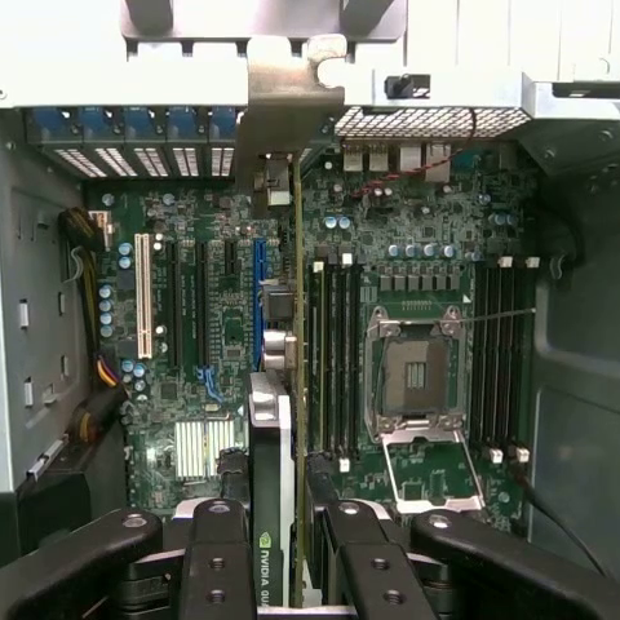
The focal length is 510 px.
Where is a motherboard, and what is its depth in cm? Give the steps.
Position in the image: (416, 252)
Endpoints: (101, 342), (530, 336)
Apparent size = √((530 - 101)² + (342 - 336)²) = 429 px
True size ≈ 31.8 cm
Distance from the camera = focal length × true size / apparent size = 510 × 31.8 / 429 = 37.8 cm
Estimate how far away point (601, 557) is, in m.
0.32
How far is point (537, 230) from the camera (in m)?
0.37
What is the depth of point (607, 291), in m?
0.32
